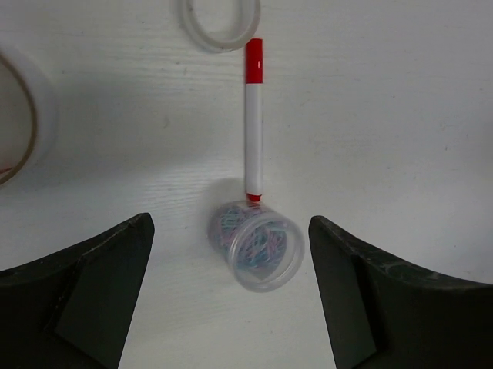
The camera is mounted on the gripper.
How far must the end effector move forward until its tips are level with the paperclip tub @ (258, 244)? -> roughly 0.028 m
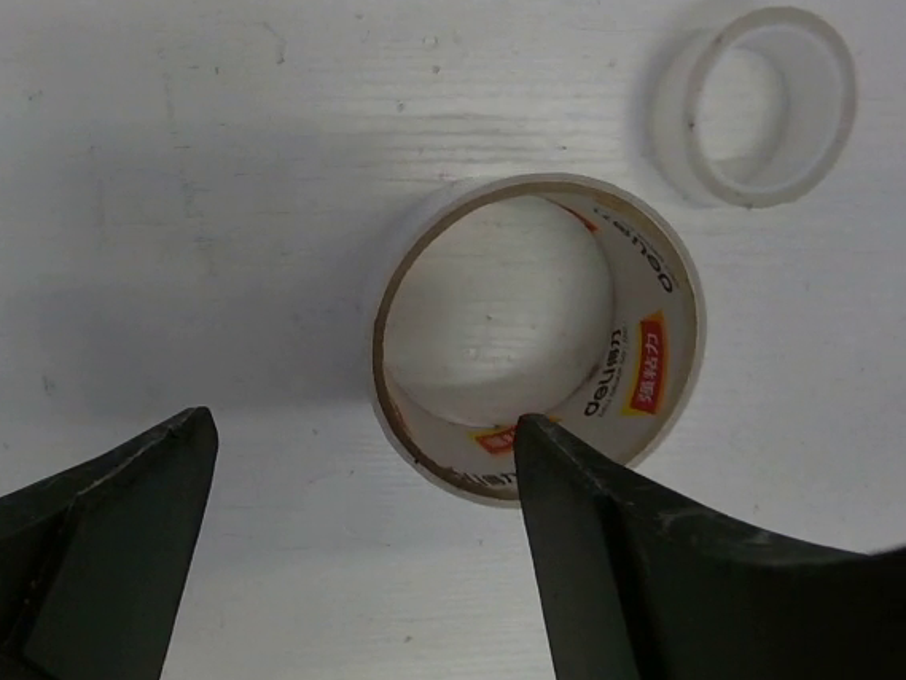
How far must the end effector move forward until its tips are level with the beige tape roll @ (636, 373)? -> roughly 0.027 m
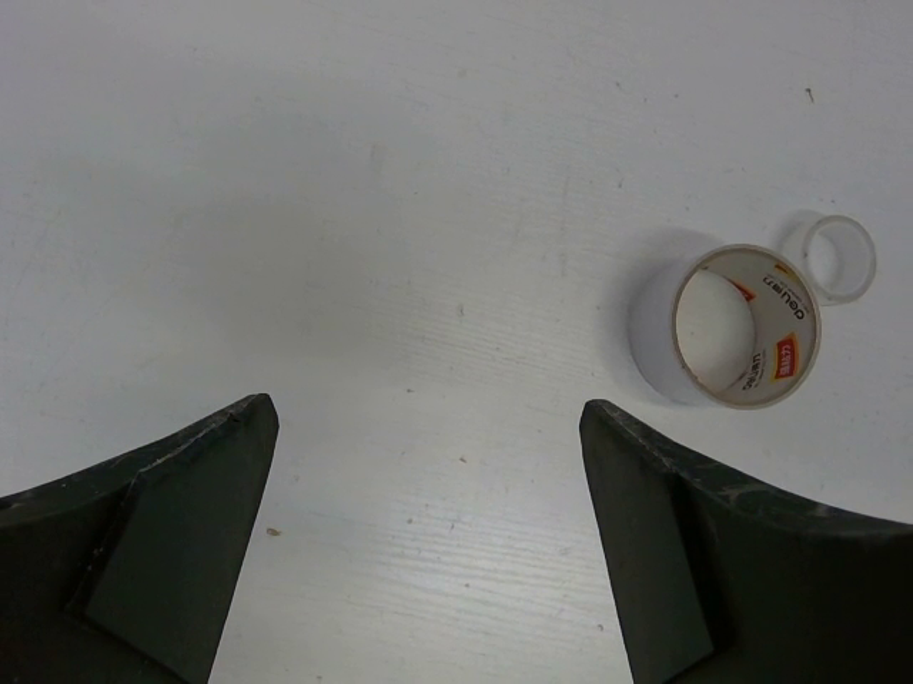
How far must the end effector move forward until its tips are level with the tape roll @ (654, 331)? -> roughly 0.113 m
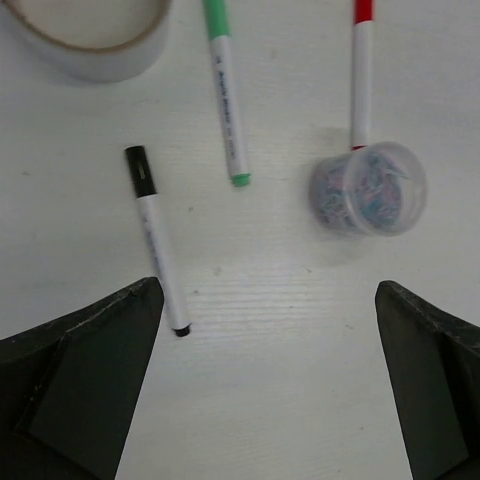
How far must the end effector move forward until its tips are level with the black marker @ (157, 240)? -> roughly 0.076 m
